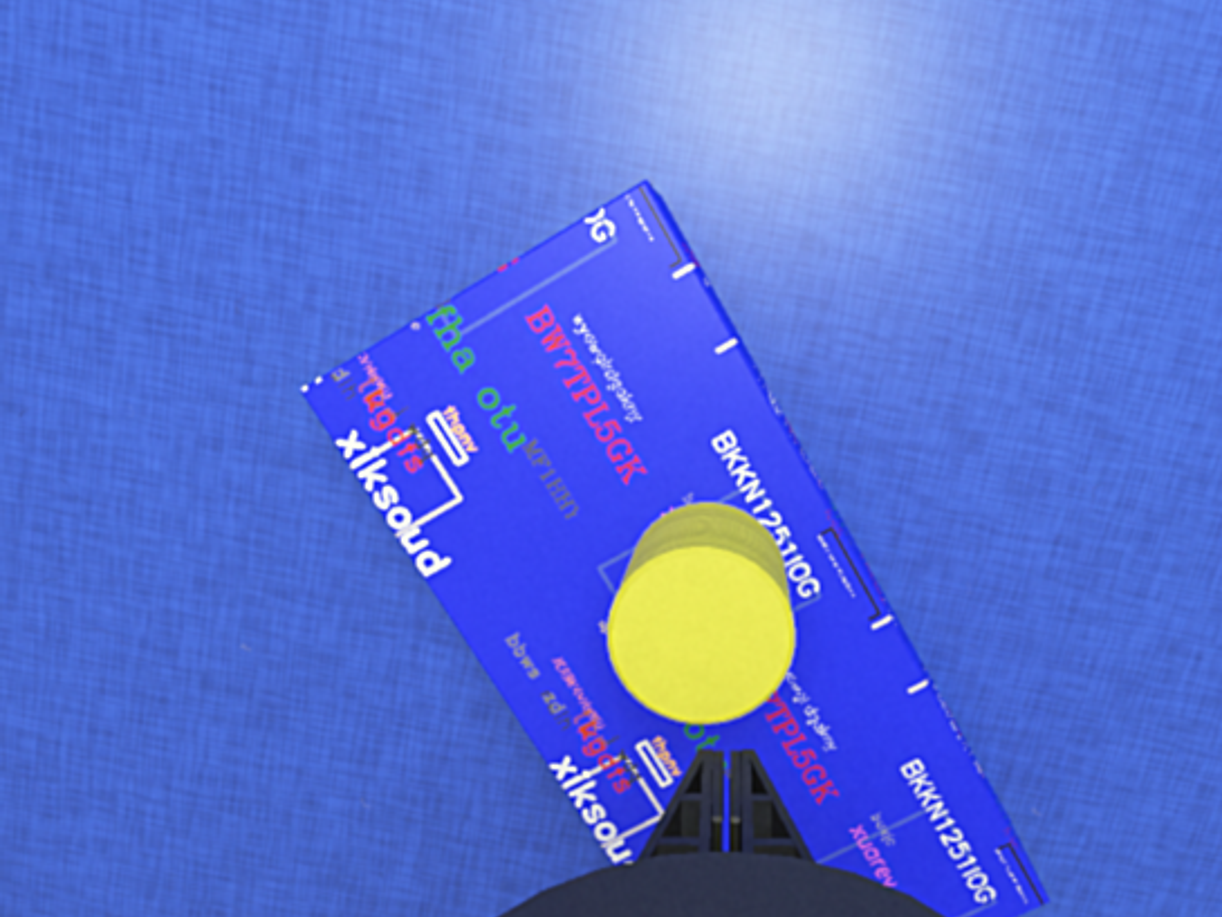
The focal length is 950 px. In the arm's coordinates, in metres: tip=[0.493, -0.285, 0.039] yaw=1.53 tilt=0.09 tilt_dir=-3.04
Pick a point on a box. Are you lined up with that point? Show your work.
Box: pixel (550, 516)
Where the gripper would land: (729, 700)
Offset right in the picture ≈ -0.047 m
Offset up in the picture ≈ 0.030 m
Picture right, in the arm's axes = (cos(yaw), sin(yaw)) = (cos(1.53), sin(1.53)) = (0.041, 0.999)
Picture up, in the arm's axes = (-sin(yaw), cos(yaw)) = (-0.999, 0.041)
Move = offset right * picture right + offset up * picture up = -0.047 * (0.041, 0.999) + 0.030 * (-0.999, 0.041) = (-0.032, -0.046) m
New position = tip + move = (0.493, -0.285) + (-0.032, -0.046) = (0.461, -0.331) m
Length of the move = sqrt((-0.032)^2 + (-0.046)^2) = 0.056 m
Lined up (within 0.02 m)? 0.056 >= 0.02, so no
